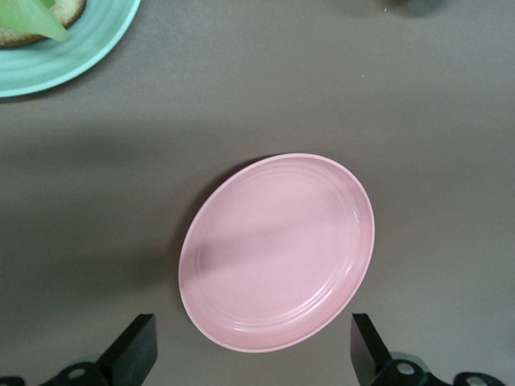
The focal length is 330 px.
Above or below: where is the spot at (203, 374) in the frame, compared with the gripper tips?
below

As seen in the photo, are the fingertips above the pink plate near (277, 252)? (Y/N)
N

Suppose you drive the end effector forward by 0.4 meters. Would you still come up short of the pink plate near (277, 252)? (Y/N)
N

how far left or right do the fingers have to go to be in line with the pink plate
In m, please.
0.012 right

